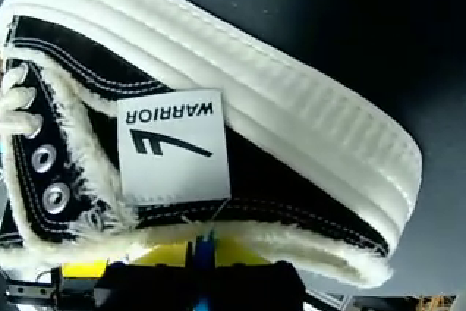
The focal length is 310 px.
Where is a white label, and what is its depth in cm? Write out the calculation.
Pixel: (170, 135)
Edges: (167, 94), (177, 201)
Size in the image = sqrt((177 - 167)**2 + (201 - 94)**2) = 107 px
True size ~ 3.5 cm
Distance = focal length * true size / size in the image = 310 * 3.5 / 107 = 10.1 cm
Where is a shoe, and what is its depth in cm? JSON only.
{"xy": [324, 169], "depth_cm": 9.0}
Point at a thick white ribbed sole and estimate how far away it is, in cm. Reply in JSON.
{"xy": [287, 107], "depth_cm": 9.8}
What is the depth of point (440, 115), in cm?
7.5
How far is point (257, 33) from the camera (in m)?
0.105
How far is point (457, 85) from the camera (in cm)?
6.4
